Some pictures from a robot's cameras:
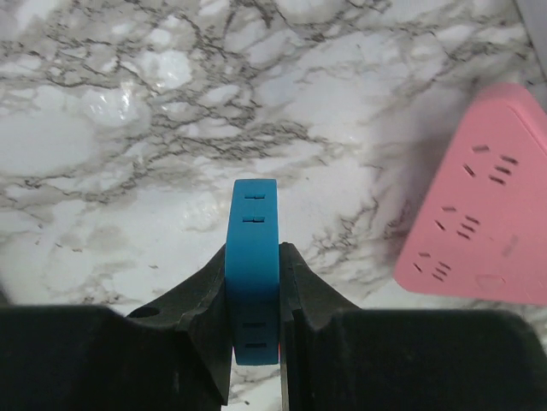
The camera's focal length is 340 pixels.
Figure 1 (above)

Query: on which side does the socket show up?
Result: right
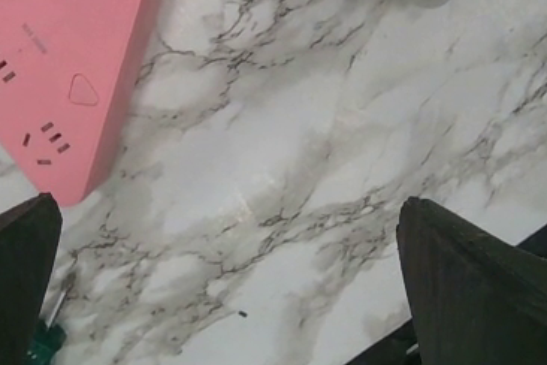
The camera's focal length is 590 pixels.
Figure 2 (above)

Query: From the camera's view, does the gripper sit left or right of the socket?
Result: right
